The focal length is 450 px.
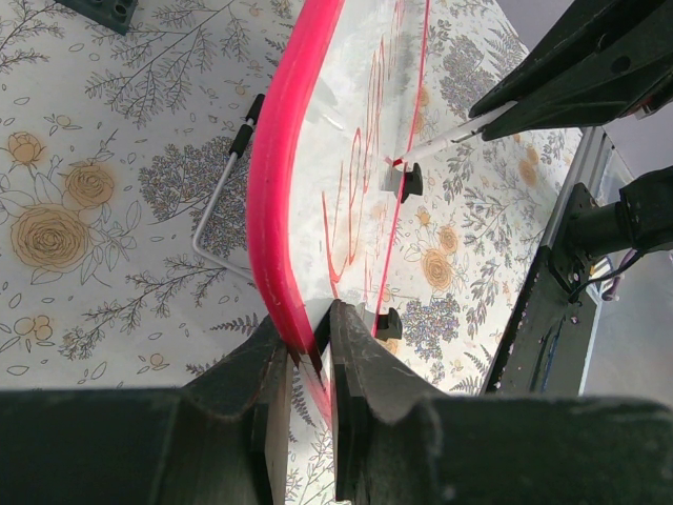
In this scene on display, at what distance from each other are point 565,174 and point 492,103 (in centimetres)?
48.8

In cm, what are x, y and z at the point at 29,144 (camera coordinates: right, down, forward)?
(-18.1, -6.4, 25.9)

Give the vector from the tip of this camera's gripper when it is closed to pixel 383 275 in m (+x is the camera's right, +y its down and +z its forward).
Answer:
(0.047, -0.001, 0.243)

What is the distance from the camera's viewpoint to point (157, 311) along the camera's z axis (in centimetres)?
27.7

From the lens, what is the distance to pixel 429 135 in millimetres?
504

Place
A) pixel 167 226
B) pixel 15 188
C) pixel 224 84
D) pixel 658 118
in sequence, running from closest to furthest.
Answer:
pixel 15 188, pixel 167 226, pixel 224 84, pixel 658 118

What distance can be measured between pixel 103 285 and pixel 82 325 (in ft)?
0.084

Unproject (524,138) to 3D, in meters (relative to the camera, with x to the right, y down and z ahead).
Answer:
(0.262, -0.159, 0.638)

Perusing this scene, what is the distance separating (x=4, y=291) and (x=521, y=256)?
50.6 centimetres

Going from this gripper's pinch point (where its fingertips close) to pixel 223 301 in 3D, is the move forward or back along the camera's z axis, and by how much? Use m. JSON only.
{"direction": "forward", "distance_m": 0.156}

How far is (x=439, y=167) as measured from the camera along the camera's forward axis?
495mm

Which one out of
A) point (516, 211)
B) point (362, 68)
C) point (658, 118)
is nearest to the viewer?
point (362, 68)

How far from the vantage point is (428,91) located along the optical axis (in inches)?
20.77

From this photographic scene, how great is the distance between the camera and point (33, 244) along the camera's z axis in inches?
9.69

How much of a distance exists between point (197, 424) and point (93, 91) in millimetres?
315

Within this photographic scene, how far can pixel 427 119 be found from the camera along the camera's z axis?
509mm

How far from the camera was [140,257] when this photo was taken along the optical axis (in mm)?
280

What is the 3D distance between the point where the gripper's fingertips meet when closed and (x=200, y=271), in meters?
0.174

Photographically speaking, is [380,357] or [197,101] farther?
[197,101]

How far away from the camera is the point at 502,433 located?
32mm

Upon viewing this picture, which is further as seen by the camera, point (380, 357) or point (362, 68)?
point (362, 68)

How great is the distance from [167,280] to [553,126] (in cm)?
25.8

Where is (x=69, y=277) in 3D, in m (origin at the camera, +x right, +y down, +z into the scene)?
(-0.153, 0.014, 0.253)

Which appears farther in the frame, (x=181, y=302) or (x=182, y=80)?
(x=182, y=80)

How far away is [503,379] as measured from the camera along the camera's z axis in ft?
1.506

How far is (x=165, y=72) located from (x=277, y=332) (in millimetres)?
287

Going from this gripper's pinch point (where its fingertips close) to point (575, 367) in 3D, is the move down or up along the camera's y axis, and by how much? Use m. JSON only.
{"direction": "down", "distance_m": 0.117}
